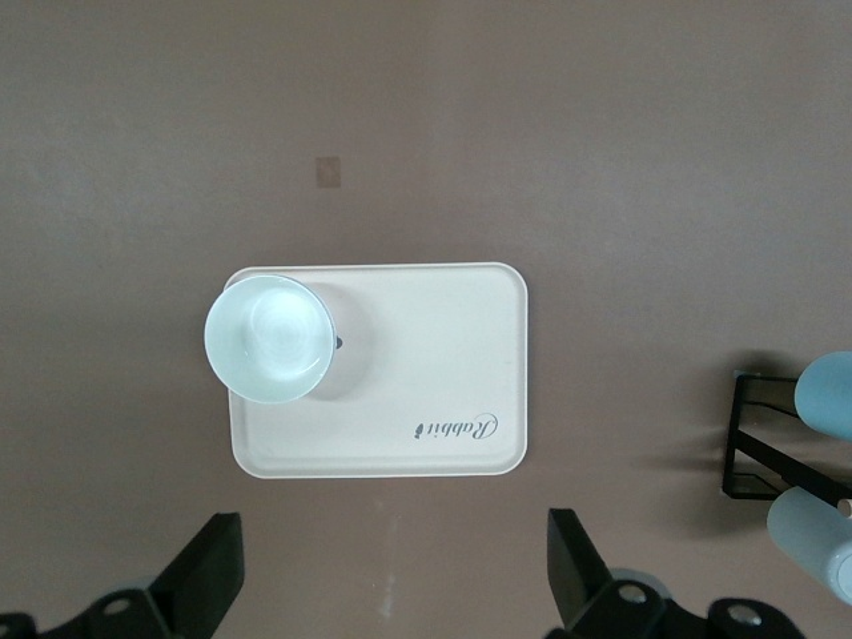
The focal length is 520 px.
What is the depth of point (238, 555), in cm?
14.9
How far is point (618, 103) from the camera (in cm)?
50.2
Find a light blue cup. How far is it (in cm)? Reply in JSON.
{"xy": [823, 386], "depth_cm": 42.1}
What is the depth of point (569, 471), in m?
0.55
